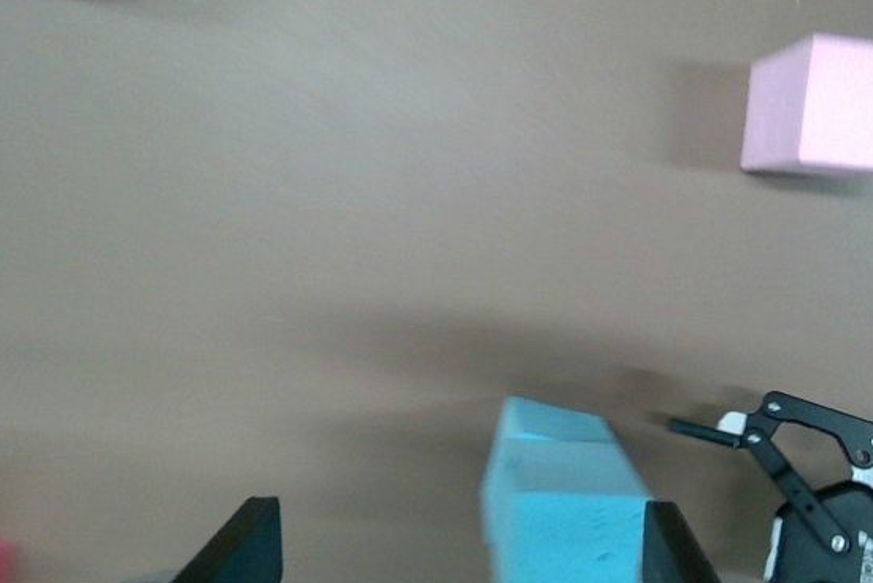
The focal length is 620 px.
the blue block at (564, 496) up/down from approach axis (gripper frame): 0.035 metres down.
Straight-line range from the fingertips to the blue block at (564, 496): 0.102 metres.
